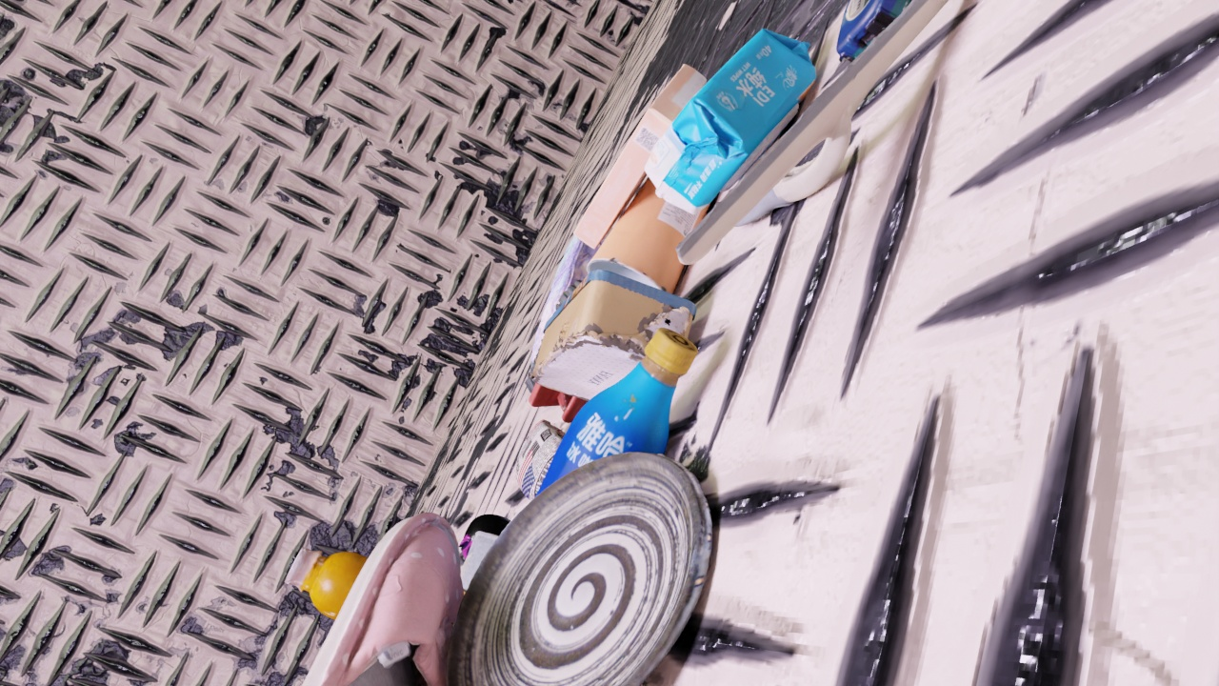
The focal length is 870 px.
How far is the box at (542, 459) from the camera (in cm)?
83.5
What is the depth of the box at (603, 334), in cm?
69.1
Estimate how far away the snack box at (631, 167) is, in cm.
75.2
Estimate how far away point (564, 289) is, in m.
0.948
